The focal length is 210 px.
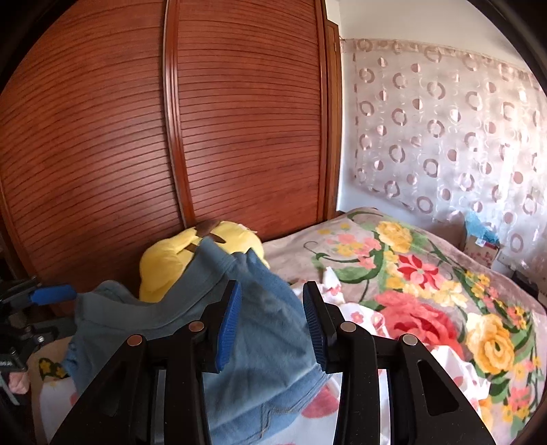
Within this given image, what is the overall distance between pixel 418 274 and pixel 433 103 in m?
1.006

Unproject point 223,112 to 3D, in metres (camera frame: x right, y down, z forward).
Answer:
(-0.178, -0.467, 0.699)

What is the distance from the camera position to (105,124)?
0.453 metres

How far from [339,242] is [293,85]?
75.4 centimetres

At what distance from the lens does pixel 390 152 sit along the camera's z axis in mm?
1177

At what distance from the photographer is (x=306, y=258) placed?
2.537 feet

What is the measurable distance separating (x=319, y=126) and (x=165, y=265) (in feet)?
3.248

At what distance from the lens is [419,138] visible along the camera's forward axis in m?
0.983

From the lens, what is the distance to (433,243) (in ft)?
2.774

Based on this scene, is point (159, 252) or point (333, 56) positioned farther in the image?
point (333, 56)

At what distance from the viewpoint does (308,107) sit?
36.58 inches

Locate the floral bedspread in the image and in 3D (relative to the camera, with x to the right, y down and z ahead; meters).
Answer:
[427, 301], at (0.534, 0.219, 0.567)

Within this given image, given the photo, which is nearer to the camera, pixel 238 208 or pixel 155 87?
pixel 155 87

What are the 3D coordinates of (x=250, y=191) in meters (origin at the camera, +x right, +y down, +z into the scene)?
(-0.089, -0.198, 0.923)

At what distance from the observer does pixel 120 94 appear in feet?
1.450

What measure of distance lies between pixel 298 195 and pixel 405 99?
3.065 feet

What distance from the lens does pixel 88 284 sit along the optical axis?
1.932 feet

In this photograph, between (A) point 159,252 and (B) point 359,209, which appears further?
(B) point 359,209
